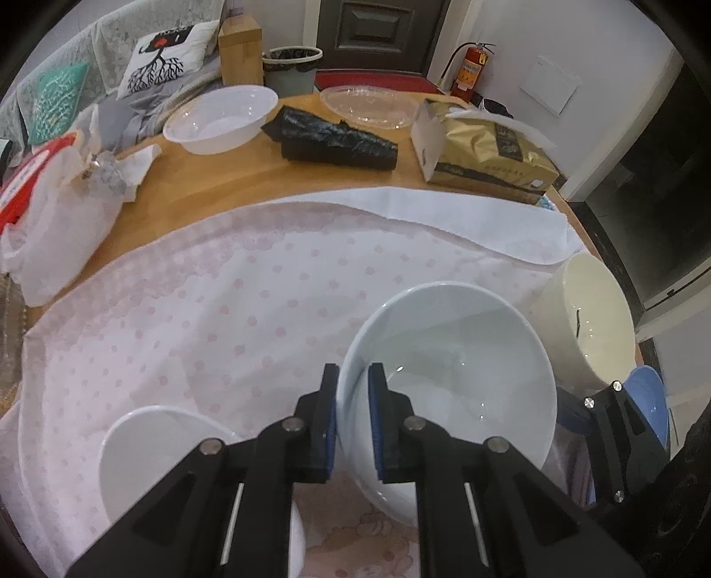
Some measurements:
Which is further into the scene, the point at (385, 440) or the point at (361, 202)? Format: JSON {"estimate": "point at (361, 202)"}
How far is the point at (246, 334) away from the white plastic bowl seen at (218, 119), in cm? No need to be exact. Format: JSON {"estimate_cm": 30}
Let me know the depth of the point at (207, 113). Answer in cm. No need to be exact. Format: JSON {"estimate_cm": 25}
Where in the image do you see a cream bowl, and how far from the camera (in cm)? Format: JSON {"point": [586, 320], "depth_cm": 22}
